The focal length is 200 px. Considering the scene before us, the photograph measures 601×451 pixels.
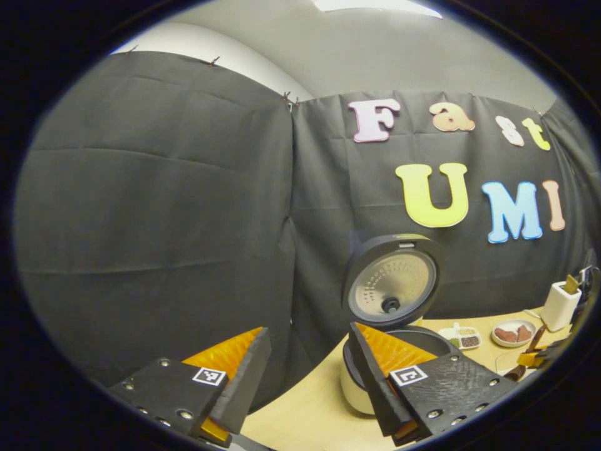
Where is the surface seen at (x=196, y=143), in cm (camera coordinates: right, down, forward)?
(-39.8, -34.9, 62.2)

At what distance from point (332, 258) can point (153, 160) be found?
86.0cm

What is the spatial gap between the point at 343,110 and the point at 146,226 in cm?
117.6

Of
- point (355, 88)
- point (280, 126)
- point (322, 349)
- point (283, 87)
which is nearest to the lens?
point (322, 349)

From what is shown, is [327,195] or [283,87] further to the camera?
[283,87]

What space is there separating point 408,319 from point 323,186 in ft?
2.520

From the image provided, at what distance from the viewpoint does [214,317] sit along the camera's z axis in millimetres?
594

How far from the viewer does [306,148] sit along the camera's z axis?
103.6 cm

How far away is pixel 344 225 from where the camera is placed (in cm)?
89.8

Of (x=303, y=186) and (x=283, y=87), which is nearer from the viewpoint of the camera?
(x=303, y=186)

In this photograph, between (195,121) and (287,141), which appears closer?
(195,121)

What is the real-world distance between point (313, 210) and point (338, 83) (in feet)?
8.793

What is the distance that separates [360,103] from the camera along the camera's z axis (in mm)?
945

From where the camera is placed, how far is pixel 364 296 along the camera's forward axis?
38.0 centimetres

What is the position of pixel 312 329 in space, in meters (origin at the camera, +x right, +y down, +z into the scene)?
(0.055, 0.628, 0.925)

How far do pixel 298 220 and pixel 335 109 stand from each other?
802 mm

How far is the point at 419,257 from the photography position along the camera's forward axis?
0.340 meters

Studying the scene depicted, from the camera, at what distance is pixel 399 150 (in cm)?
82.7

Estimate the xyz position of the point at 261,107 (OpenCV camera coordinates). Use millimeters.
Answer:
(-224, -747, 918)

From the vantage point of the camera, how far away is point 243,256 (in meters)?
0.750

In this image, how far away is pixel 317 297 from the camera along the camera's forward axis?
916 millimetres

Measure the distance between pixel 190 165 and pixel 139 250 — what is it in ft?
1.229

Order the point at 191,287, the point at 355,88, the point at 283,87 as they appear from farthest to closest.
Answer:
the point at 355,88 → the point at 283,87 → the point at 191,287
